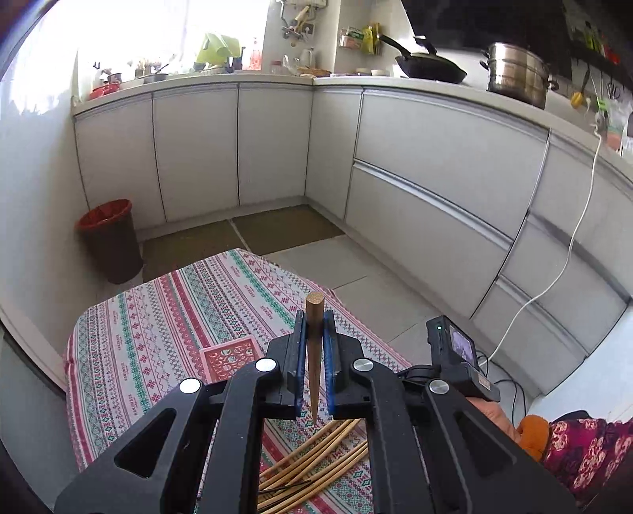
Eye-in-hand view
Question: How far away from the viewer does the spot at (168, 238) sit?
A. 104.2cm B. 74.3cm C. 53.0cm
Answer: A.

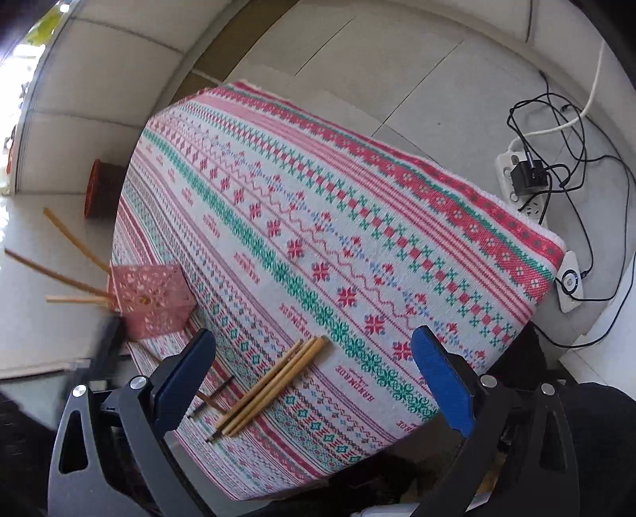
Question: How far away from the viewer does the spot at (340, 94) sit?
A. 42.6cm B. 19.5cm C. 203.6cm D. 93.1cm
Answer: A.

